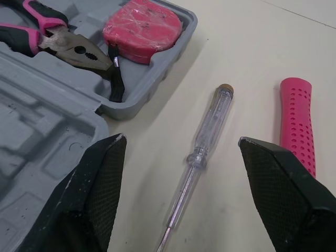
[INFO] estimated depth of the spot at (79, 182): 60 millimetres
[INFO] real distance the spot at (159, 92) to the spot at (137, 33): 51 millimetres
[INFO] the pink dotted handle at (297, 123) depth estimate: 146 millimetres
[INFO] the spot at (137, 33) depth: 161 millimetres
[INFO] the spot at (87, 135) depth value: 126 millimetres
